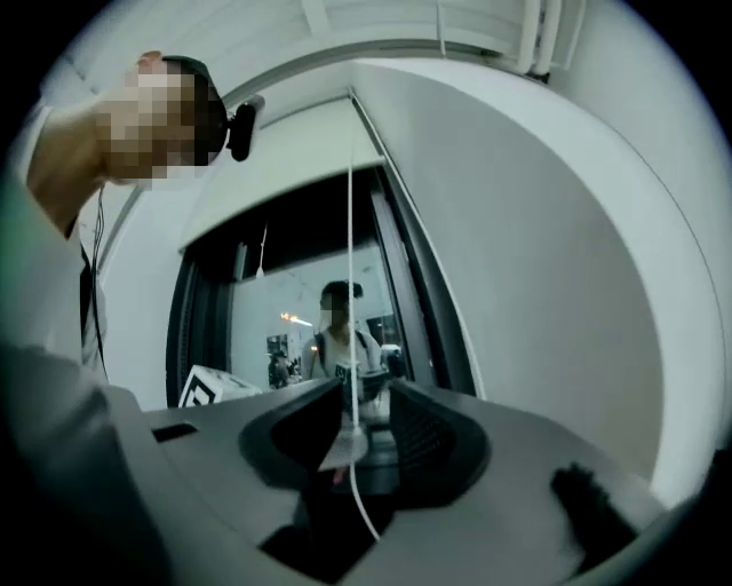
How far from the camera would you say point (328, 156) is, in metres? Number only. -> 0.419
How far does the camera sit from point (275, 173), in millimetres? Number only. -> 439
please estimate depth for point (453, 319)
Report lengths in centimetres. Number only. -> 24.5
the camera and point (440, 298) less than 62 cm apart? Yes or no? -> yes
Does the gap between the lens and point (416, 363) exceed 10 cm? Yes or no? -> yes
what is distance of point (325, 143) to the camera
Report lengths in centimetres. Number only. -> 44.3
